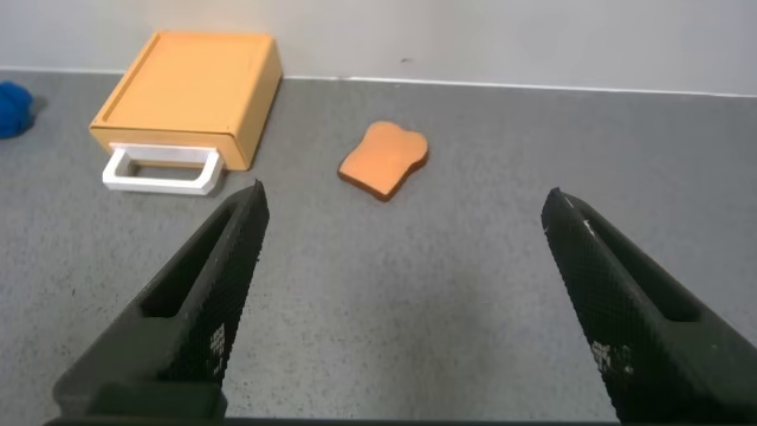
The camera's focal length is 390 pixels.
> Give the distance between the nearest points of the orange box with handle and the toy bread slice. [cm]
12.1 centimeters
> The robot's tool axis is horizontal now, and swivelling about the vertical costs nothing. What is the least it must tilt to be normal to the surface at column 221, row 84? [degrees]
89 degrees
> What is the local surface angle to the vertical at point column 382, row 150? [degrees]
89 degrees
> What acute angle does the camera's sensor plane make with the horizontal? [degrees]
33 degrees
